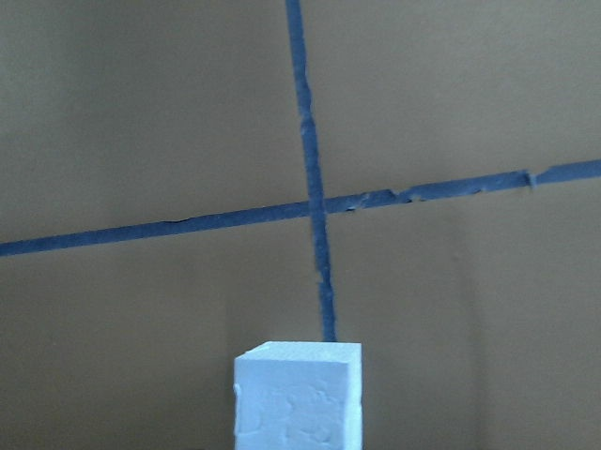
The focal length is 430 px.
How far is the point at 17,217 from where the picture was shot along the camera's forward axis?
0.319 metres

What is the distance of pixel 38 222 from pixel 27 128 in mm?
72

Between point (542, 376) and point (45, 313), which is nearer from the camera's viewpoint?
point (542, 376)

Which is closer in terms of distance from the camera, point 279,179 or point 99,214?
point 279,179

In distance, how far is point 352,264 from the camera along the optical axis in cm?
26.9

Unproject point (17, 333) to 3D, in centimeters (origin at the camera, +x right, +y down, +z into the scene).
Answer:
(-20.4, 7.9, 31.0)

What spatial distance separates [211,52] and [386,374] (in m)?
0.242

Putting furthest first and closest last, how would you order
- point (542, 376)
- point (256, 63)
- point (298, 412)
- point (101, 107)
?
point (101, 107) → point (256, 63) → point (542, 376) → point (298, 412)

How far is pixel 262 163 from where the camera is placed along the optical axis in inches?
11.29

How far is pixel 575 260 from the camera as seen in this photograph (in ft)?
0.806

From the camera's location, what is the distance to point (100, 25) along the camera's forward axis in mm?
321

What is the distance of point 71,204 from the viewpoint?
31.2cm

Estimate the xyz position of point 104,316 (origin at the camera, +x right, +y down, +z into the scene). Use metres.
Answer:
(-0.135, 0.064, 0.299)

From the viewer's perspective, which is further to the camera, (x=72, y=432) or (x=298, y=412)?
(x=72, y=432)

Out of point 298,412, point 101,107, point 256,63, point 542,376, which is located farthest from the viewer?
point 101,107

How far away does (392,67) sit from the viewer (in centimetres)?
27.6

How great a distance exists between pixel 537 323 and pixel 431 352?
6.1 centimetres

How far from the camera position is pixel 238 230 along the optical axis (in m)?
0.286

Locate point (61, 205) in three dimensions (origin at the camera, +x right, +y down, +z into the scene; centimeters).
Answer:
(-17.3, -1.3, 31.3)

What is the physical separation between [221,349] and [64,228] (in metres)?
0.145

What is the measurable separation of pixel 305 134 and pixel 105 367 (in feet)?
0.681

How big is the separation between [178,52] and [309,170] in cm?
12.9

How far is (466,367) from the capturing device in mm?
251
